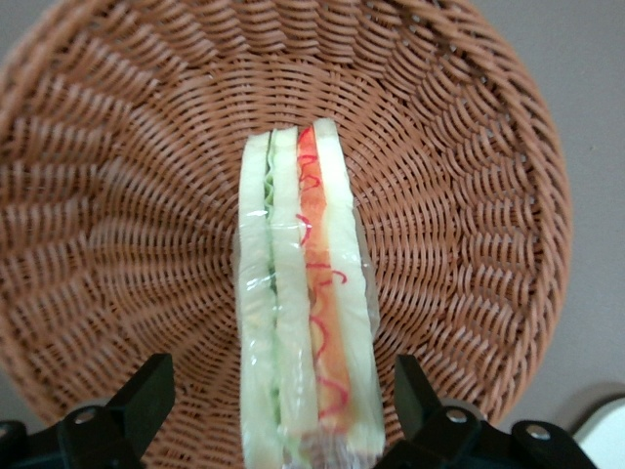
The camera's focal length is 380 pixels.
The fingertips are 82 mm off the table.
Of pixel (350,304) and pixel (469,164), pixel (350,304) is higher.
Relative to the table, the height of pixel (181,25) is 34 mm.
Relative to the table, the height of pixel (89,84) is 35 mm.
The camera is 234 mm above the table.
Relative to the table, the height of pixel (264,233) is 83 mm.
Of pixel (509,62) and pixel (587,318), pixel (587,318) is lower.
